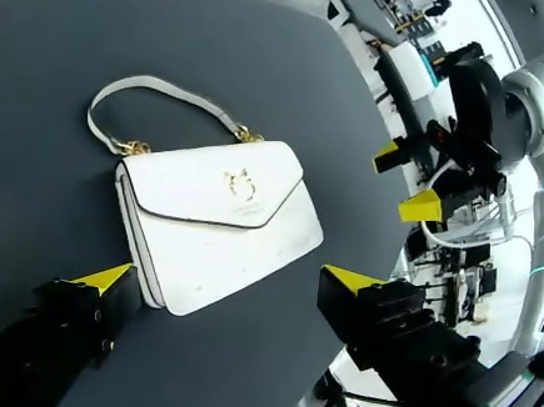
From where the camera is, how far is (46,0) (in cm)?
16.6

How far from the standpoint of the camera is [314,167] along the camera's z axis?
17.27 inches

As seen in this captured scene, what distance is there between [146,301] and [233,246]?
0.09m

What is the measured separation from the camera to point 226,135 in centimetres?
32.5

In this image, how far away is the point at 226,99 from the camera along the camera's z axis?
33.8 cm

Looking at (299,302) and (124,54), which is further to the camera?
(299,302)

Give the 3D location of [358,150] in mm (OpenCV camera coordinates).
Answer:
(200, -116, 575)

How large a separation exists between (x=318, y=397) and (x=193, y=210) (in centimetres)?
120.3

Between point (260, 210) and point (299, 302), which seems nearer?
point (260, 210)

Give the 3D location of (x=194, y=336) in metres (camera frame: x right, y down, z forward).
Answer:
(-0.075, 0.141, 0.244)

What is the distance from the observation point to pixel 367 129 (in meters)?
0.65

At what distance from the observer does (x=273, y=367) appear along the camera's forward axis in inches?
11.98

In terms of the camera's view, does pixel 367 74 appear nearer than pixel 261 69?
No

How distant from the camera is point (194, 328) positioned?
246 millimetres

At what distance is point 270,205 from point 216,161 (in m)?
0.07

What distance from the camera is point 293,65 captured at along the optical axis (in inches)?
18.91

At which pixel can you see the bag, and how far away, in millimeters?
(218, 222), 225 millimeters

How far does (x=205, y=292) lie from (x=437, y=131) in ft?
1.02
